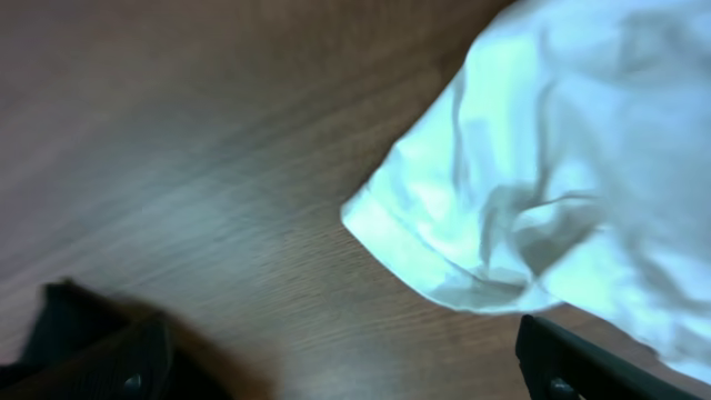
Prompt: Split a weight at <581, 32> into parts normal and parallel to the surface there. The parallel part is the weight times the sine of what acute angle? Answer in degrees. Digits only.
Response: 37

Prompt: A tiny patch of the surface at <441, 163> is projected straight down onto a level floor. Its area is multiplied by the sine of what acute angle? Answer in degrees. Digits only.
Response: 85

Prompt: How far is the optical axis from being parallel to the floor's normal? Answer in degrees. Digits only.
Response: 17

